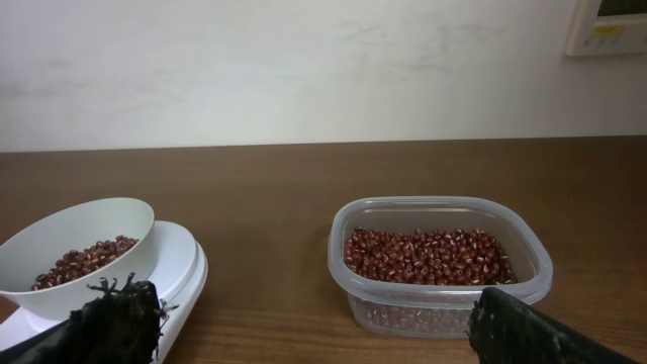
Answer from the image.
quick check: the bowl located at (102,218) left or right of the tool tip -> Left, that's it.
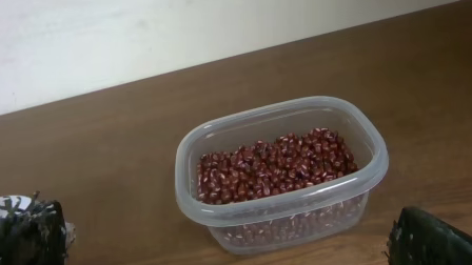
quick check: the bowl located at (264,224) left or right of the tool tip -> Right, that's it.
